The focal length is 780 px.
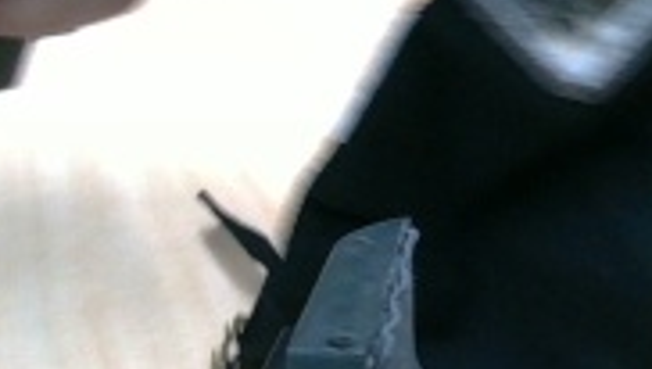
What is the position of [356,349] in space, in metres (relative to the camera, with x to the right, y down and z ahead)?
(0.003, 0.015, 0.071)

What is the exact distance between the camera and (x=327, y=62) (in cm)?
38.5

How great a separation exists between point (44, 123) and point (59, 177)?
0.137ft

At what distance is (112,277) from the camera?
0.911 ft

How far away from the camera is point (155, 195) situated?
12.29 inches

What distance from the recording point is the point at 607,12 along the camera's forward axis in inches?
5.27

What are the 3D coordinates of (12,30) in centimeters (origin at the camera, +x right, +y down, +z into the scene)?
(-6.7, -3.3, 18.9)

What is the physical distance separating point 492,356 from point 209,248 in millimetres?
120

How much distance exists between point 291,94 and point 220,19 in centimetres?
9.0

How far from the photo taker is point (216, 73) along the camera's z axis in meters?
0.38

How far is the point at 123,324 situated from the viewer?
26.0 cm

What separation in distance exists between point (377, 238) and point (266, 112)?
25.9 centimetres

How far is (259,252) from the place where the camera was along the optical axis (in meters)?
0.28

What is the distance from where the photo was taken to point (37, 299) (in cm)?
27.3

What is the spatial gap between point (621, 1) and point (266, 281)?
0.473 ft

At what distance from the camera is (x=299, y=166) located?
0.32 m

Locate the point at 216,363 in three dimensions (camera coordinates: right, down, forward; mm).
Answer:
(-32, 54, 241)
